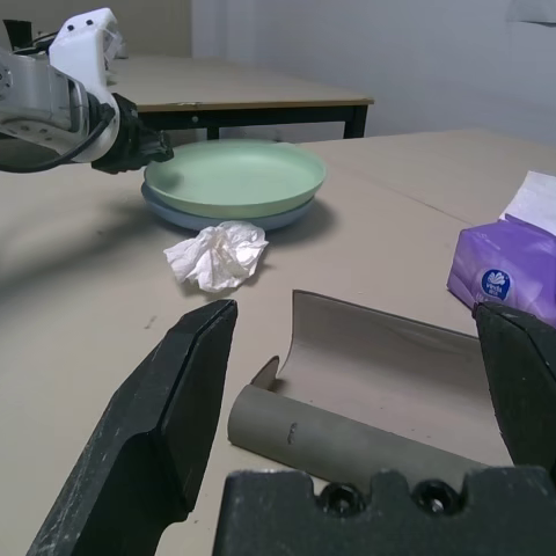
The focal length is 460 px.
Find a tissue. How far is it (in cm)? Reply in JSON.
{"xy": [217, 260], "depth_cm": 37.0}
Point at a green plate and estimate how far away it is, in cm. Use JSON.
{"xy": [235, 178], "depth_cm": 56.7}
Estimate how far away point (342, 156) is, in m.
0.792
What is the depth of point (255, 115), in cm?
128.8
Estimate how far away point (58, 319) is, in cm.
31.2
